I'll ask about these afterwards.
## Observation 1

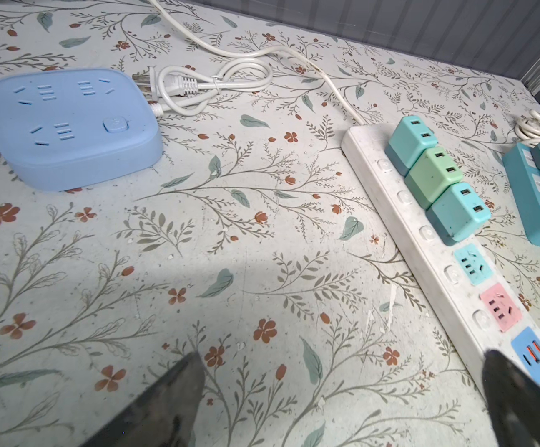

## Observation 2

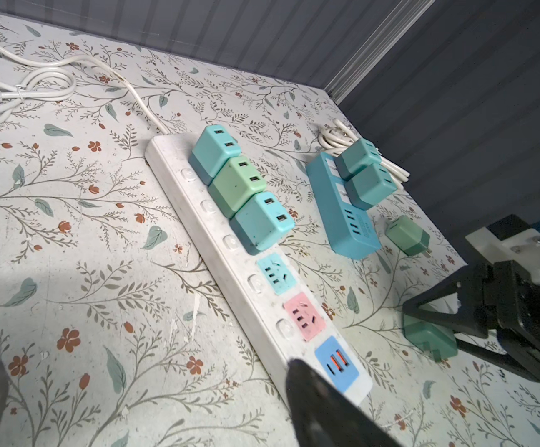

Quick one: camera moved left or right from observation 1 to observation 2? Right
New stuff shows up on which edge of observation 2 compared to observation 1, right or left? Right
